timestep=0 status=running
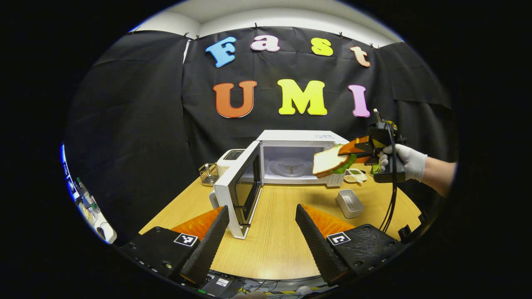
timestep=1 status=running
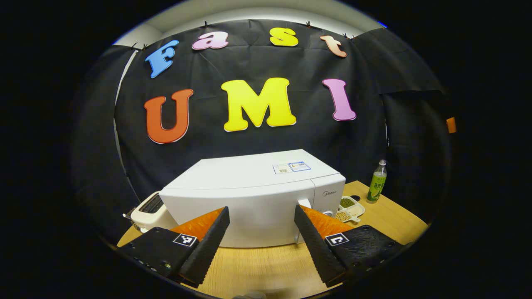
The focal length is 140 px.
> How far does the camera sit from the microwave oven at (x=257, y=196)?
0.210 metres
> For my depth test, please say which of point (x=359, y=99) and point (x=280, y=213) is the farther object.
point (x=359, y=99)
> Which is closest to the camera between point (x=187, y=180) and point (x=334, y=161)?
point (x=187, y=180)
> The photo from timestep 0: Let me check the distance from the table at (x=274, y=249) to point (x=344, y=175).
0.442 metres
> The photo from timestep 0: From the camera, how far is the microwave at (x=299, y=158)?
0.706 metres
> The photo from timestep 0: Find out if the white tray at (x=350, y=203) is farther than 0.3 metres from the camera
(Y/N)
Y
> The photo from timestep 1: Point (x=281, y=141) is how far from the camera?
0.632 metres
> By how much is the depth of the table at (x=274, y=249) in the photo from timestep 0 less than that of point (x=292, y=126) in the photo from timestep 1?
0.361 metres
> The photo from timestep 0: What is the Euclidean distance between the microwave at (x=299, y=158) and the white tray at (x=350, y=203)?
0.387 metres
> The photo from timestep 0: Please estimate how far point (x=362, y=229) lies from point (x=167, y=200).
1.051 metres
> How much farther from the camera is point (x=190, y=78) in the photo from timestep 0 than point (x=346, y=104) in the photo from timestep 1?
0.121 metres
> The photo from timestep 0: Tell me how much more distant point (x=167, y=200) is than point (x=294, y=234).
0.383 metres
